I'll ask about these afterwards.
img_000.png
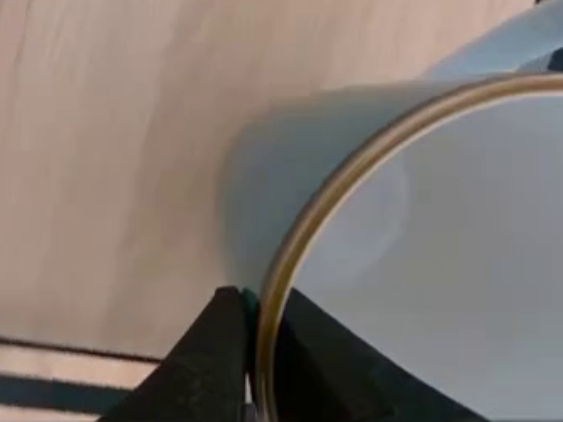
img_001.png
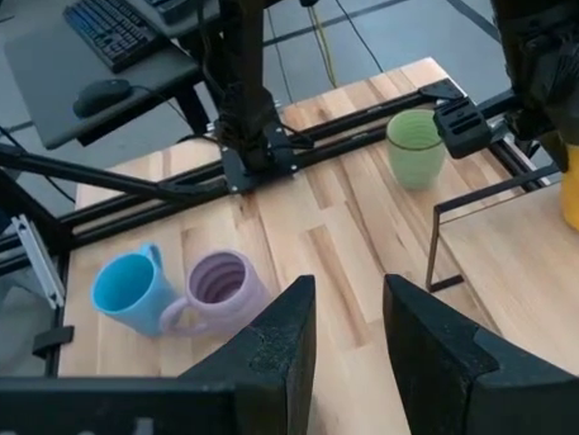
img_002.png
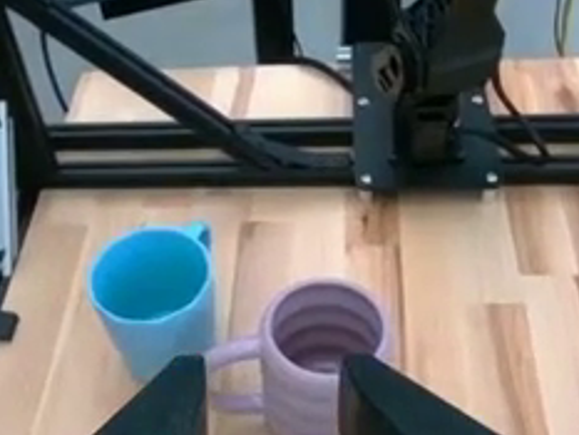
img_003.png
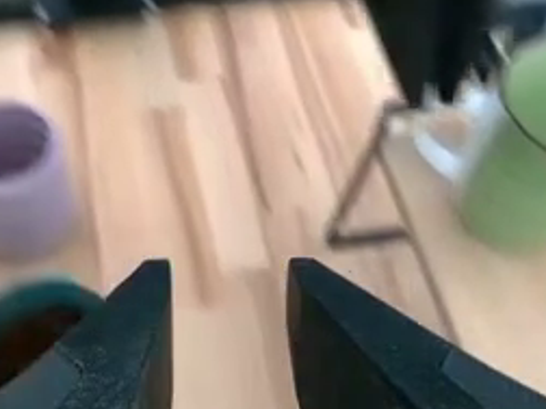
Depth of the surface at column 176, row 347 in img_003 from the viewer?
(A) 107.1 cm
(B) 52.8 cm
B
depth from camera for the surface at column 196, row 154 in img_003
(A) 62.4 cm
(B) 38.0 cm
A
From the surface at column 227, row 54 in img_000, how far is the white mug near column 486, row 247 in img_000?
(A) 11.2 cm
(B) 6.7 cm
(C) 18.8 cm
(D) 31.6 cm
A
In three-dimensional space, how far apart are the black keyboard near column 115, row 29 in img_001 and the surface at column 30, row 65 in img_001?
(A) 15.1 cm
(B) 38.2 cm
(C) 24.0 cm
C
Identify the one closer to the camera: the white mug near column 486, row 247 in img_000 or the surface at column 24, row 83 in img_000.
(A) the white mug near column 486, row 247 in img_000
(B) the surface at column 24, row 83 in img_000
A
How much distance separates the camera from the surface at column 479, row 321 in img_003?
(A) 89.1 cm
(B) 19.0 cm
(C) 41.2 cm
C
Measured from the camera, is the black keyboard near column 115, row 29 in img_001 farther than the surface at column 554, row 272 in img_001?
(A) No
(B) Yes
B
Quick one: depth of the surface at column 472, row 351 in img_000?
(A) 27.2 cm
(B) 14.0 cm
B
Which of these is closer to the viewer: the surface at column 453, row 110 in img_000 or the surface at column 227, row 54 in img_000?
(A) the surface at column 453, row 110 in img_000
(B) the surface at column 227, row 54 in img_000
A
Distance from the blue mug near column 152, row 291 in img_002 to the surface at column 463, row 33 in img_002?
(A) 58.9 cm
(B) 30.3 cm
B
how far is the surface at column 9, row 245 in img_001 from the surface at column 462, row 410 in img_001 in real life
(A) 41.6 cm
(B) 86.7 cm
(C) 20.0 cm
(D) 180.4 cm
B
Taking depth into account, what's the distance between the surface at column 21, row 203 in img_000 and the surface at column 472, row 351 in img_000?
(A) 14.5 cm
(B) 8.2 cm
A
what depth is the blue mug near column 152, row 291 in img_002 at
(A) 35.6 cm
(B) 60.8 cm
B
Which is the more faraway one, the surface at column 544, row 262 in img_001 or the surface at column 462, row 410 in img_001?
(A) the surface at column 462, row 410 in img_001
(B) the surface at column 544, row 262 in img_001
B
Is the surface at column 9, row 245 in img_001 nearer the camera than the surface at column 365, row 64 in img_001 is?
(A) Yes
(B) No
A
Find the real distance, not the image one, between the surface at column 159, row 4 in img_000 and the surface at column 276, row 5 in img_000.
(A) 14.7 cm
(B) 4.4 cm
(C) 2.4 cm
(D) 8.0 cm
B
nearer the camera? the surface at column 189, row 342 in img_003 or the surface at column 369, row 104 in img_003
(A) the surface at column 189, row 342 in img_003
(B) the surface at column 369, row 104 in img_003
A
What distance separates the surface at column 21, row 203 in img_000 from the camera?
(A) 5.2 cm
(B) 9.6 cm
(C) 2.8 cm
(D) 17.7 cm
D
